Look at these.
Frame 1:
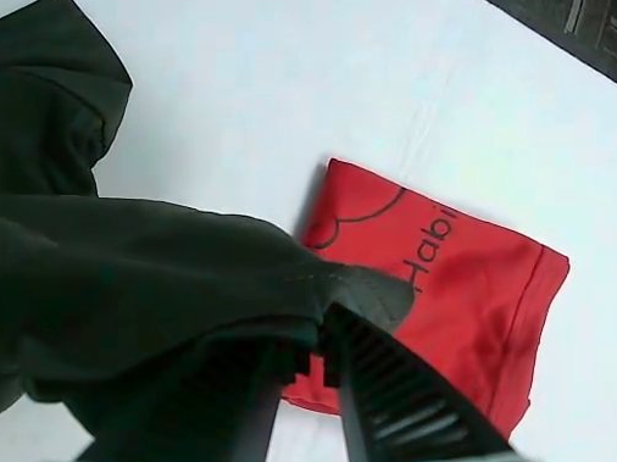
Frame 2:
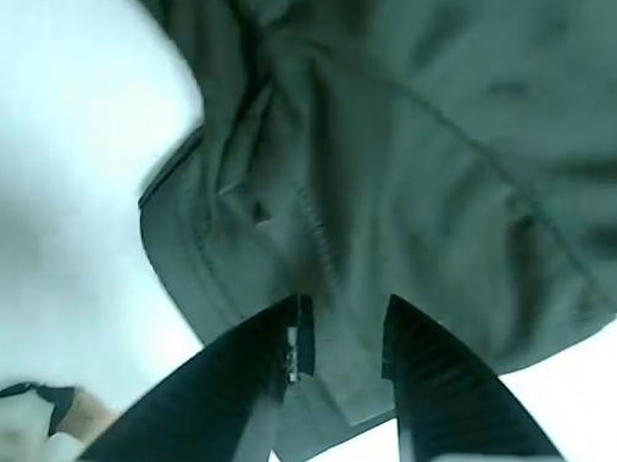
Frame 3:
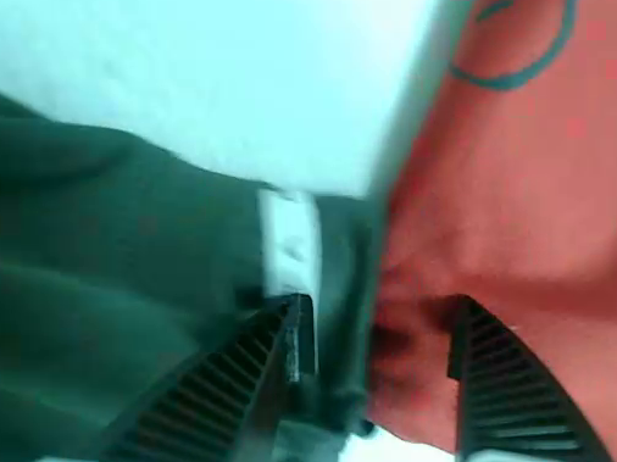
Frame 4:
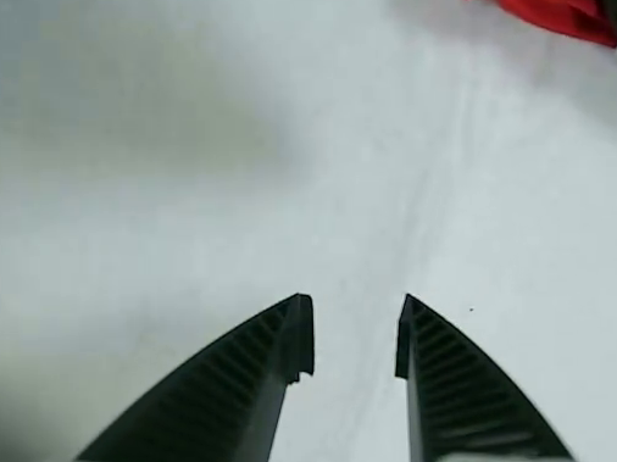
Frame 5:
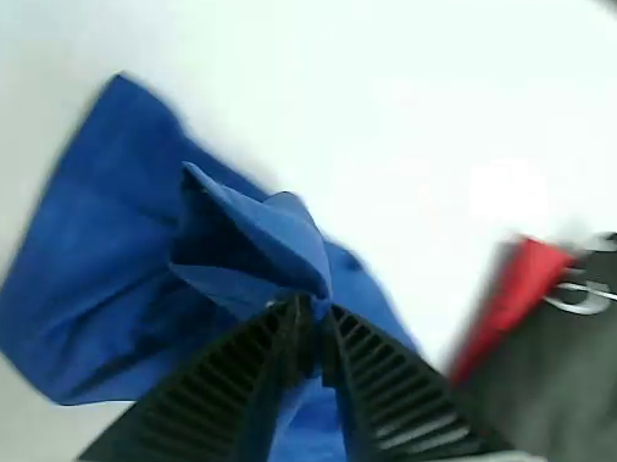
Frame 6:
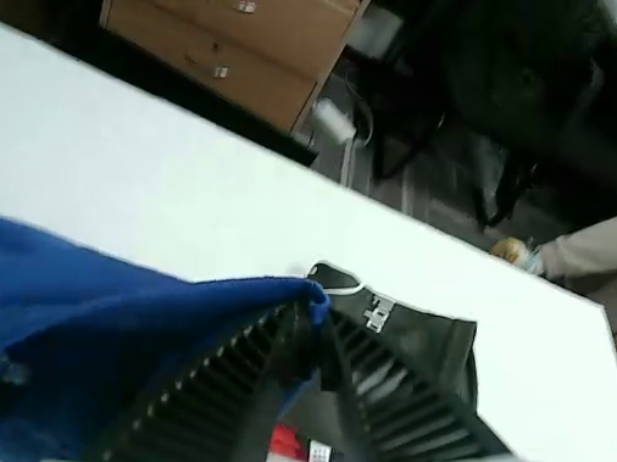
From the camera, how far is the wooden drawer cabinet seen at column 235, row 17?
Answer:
1546 millimeters
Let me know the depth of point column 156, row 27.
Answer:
1595 millimeters
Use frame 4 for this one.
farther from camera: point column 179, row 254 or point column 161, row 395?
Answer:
point column 179, row 254
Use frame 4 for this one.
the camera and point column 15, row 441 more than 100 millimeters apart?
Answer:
yes
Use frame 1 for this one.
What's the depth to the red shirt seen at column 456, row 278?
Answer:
332 millimeters
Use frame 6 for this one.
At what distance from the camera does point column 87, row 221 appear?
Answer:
442 millimeters
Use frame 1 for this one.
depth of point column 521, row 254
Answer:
339 millimeters
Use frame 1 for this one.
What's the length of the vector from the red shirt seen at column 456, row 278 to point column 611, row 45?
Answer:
1404 millimeters
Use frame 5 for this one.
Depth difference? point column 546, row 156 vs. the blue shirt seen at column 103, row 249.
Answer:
50 millimeters
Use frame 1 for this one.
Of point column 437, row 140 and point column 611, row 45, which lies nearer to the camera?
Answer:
point column 437, row 140
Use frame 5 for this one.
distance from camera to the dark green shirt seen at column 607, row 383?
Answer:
270 millimeters
